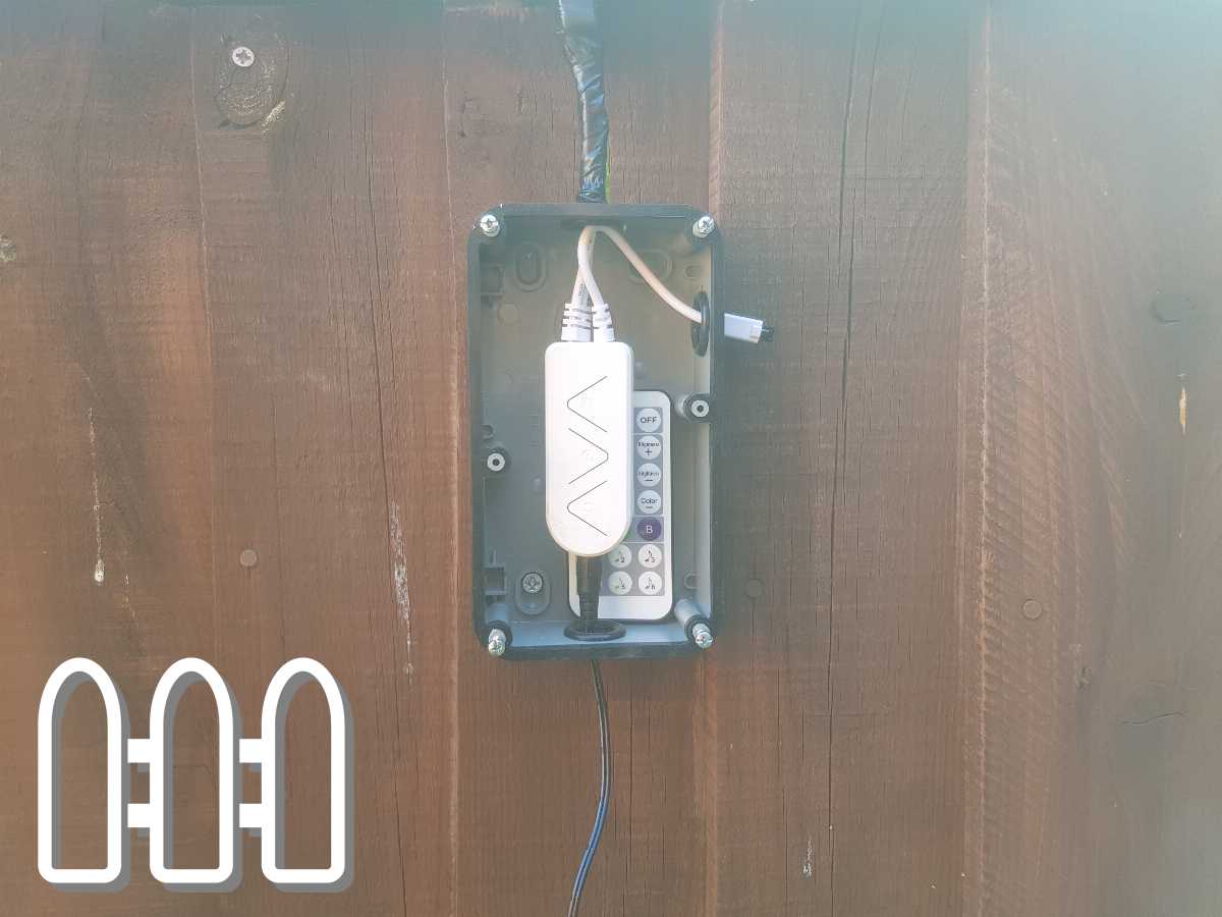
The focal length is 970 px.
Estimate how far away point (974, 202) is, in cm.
36.9
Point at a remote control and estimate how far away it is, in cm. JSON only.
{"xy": [647, 528], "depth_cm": 34.9}
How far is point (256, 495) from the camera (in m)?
0.366
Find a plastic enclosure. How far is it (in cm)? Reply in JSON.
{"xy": [514, 410], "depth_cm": 35.0}
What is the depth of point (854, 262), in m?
0.369
